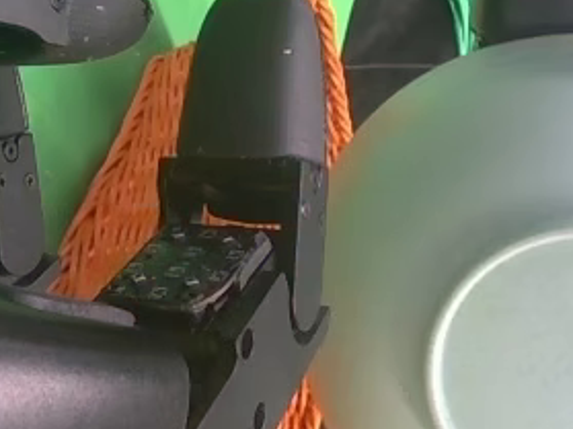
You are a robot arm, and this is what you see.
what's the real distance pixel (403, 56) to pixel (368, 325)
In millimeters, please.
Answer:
958 millimeters
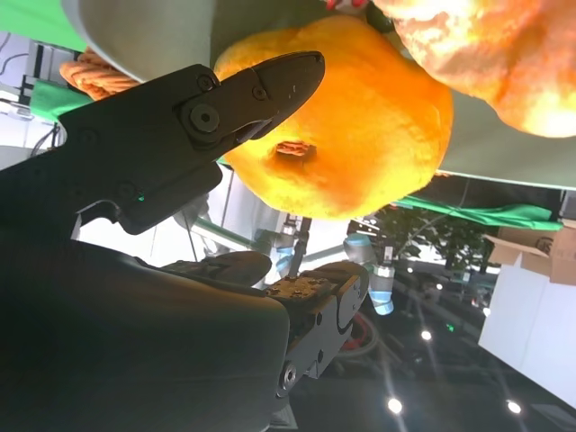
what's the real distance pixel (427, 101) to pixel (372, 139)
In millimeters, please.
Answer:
23 millimeters
